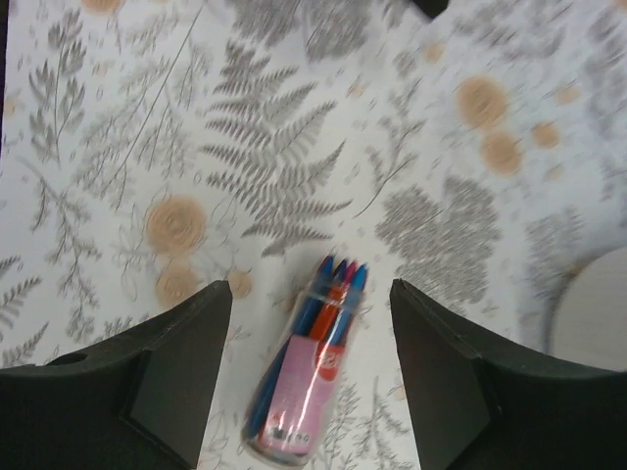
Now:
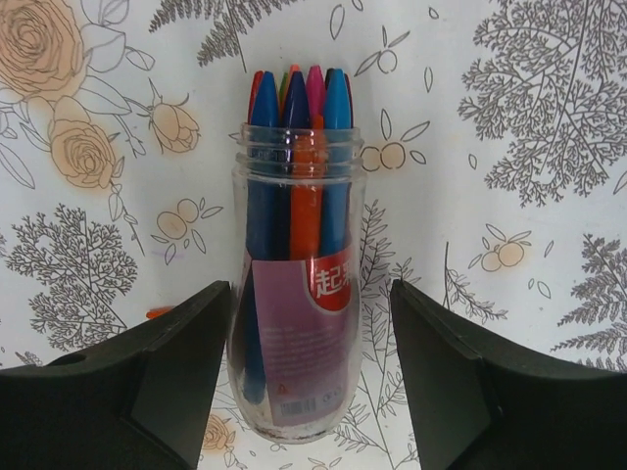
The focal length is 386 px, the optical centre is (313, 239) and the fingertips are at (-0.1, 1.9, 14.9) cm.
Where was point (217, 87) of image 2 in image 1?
[267, 269]
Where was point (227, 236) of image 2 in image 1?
[249, 352]
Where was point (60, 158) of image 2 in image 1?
[161, 287]
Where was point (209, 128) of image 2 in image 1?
[256, 289]
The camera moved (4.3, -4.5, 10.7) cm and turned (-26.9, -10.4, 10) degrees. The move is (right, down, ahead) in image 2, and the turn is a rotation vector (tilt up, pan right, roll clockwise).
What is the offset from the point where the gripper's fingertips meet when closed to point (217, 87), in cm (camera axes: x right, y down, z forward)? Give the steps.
Match in image 1: (267, 269)
Lens distortion: small
With the camera's turn undone = (267, 269) rotated by (26.9, 10.4, -10) degrees = (327, 82)
Shift in x = 327 - 217 = 110 px
Pixels from centre = 327 - 313 = 14 px
Depth = (focal length · move right - pixels from centre · move ahead) / shift = (386 · 4.3 - 14 · 10.7) / 110 = (1659.8 - 149.8) / 110 = 1510 / 110 = 13.7 cm
Right of the camera = (x - centre x) · depth / focal length = (217 - 313) · 13.7 / 386 = -3.4 cm
Down from the camera = (y - centre y) · depth / focal length = (87 - 239) · 13.7 / 386 = -5.4 cm
From the fingertips = (right, down, depth) - fingertips = (-3.4, -5.4, 13.7) - (-0.1, 1.9, 14.9) = (-3.3, -7.3, -1.2) cm
Is that point where the fingertips would close? no
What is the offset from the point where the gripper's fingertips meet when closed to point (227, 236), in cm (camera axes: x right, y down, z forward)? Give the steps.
Match in image 1: (249, 352)
Lens distortion: small
With the camera's turn undone = (249, 352) rotated by (26.9, 10.4, -10) degrees = (325, 170)
Shift in x = 325 - 227 = 98 px
Pixels from centre = 325 - 313 = 12 px
Depth = (focal length · move right - pixels from centre · move ahead) / shift = (386 · 4.3 - 12 · 10.7) / 98 = (1659.8 - 128.4) / 98 = 1531.4 / 98 = 15.6 cm
Right of the camera = (x - centre x) · depth / focal length = (227 - 313) · 15.6 / 386 = -3.5 cm
Down from the camera = (y - centre y) · depth / focal length = (236 - 239) · 15.6 / 386 = -0.1 cm
From the fingertips = (right, down, depth) - fingertips = (-3.5, -0.1, 15.6) - (-0.1, 1.9, 14.9) = (-3.4, -2.0, 0.7) cm
Is that point where the fingertips would close? no
